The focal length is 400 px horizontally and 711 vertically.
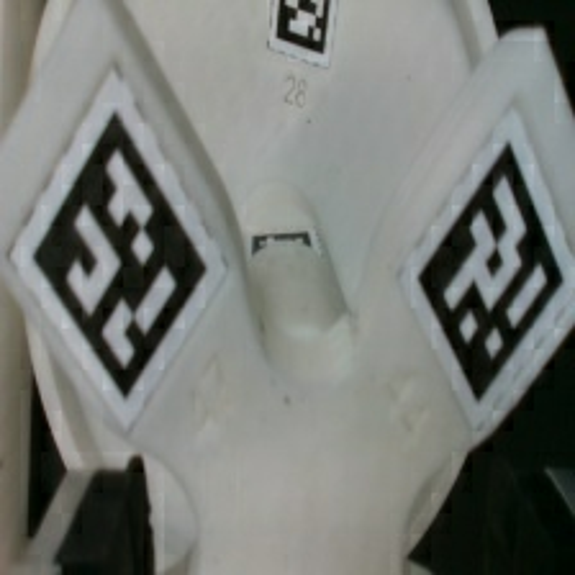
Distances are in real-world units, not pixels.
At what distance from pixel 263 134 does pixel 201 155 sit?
103 millimetres

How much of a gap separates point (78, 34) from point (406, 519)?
7.5cm

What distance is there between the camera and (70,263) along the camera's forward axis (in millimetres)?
66

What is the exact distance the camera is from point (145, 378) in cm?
7.0

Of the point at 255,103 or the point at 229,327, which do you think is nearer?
the point at 229,327

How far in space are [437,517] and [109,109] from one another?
0.671ft

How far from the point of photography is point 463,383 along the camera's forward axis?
7.6 cm

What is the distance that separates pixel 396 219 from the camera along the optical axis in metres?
0.074

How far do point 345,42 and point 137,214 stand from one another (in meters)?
0.121

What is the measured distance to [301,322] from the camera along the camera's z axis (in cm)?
8.6

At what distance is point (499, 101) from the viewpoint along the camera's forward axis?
0.224 ft

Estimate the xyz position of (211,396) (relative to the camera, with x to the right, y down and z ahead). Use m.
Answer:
(-0.014, 0.011, 0.072)

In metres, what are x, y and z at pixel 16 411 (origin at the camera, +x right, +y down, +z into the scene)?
(-0.117, 0.031, 0.173)

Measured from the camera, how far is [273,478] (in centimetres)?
7.6

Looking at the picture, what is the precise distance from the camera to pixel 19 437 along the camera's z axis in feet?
0.581

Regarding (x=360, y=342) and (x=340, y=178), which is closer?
(x=360, y=342)

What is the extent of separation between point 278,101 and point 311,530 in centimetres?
11.4

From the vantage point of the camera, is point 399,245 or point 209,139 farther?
point 209,139

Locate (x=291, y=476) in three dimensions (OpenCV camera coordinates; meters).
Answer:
(0.000, 0.020, 0.076)

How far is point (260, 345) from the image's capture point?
2.83 inches

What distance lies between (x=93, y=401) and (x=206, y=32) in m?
0.113
